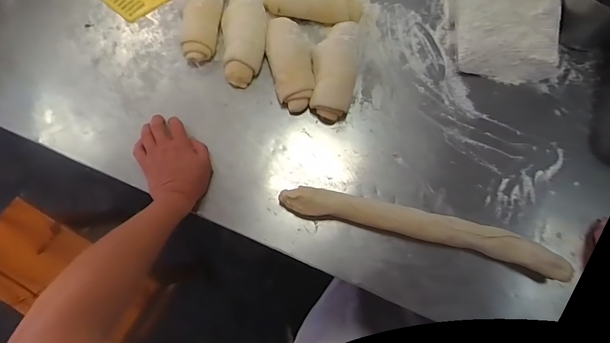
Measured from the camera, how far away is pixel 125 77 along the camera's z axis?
0.646 metres

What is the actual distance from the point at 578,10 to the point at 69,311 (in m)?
0.885

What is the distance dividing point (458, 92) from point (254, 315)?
1038mm

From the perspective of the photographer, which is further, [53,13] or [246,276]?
[246,276]

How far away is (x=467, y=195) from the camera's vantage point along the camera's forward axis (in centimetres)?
58.6

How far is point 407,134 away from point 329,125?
13.4 centimetres

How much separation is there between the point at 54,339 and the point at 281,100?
46.0 centimetres

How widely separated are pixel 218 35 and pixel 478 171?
0.530 metres

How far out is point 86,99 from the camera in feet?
2.102

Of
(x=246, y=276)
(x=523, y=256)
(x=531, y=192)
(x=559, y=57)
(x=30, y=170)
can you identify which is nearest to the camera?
(x=523, y=256)

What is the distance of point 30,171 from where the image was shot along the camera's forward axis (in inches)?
59.00

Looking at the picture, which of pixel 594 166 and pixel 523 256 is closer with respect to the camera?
pixel 523 256

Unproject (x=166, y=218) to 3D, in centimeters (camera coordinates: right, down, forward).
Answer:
(-17.3, 5.9, 44.8)

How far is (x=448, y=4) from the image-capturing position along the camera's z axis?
707mm

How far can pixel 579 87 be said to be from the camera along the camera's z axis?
2.174 ft

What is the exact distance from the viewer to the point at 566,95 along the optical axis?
0.670 metres

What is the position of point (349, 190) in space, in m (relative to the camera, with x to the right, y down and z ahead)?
(0.073, 0.031, 0.588)

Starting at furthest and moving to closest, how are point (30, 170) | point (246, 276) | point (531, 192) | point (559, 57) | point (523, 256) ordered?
1. point (30, 170)
2. point (246, 276)
3. point (559, 57)
4. point (531, 192)
5. point (523, 256)

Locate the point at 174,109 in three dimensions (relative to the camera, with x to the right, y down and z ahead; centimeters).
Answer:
(-23.2, -11.0, 63.6)

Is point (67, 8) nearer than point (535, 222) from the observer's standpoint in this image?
No

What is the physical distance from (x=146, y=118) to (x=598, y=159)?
31.10 inches

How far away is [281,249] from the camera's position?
549mm

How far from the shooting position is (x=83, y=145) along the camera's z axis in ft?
1.991
